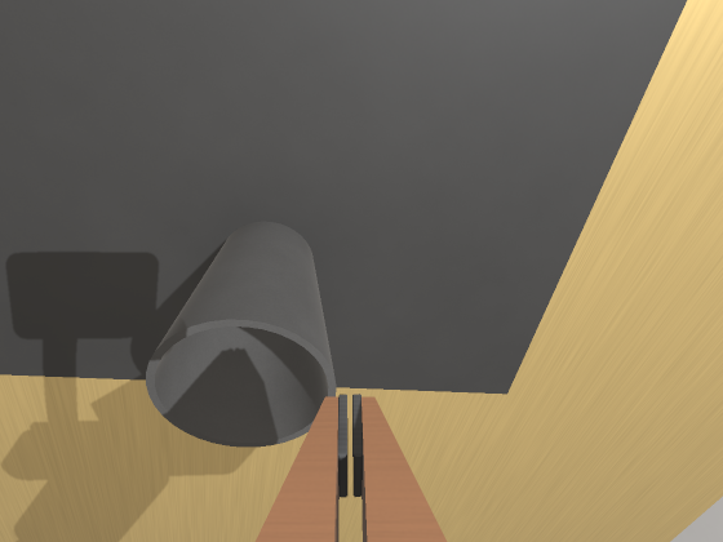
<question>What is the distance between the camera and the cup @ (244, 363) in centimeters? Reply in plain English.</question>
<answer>21.0 cm.</answer>
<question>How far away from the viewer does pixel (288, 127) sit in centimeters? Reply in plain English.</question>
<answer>Roughly 20.0 cm.</answer>
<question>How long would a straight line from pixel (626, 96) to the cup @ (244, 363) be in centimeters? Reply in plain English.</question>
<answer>Roughly 21.1 cm in a straight line.</answer>
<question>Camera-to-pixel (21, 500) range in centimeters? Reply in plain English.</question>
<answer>34.2 cm from the camera.</answer>
